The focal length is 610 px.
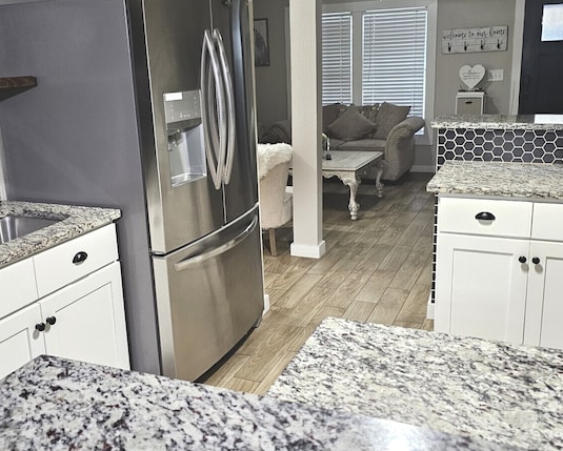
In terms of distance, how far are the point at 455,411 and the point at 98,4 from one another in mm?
1981

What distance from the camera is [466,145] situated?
331cm

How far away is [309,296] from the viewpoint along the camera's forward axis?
3881 millimetres

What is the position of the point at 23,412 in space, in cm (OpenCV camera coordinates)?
(-32, 24, 76)

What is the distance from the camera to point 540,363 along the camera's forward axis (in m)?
1.06

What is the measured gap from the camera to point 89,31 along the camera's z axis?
2312mm

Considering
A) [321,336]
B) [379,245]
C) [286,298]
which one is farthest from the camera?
[379,245]

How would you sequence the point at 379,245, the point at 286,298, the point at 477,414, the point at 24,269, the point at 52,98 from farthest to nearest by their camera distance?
1. the point at 379,245
2. the point at 286,298
3. the point at 52,98
4. the point at 24,269
5. the point at 477,414

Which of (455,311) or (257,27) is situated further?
(257,27)

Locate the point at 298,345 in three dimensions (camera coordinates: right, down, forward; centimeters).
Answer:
(9, 63, 322)

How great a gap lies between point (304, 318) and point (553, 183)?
1.57 m

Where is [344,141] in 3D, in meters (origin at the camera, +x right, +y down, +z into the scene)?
(0.77, -1.03, 7.42)

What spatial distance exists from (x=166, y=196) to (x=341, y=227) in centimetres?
321

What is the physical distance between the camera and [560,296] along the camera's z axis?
8.51ft

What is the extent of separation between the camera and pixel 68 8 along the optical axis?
2322 mm

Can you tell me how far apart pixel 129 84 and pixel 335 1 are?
618cm

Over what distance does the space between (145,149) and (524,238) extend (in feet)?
5.31

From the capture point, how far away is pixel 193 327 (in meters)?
2.71

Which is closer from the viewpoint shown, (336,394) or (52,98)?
(336,394)

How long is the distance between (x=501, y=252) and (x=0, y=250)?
6.53ft

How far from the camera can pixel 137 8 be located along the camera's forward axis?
2.23 metres

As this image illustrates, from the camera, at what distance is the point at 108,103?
2352 mm

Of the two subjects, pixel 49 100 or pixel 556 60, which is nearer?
pixel 49 100
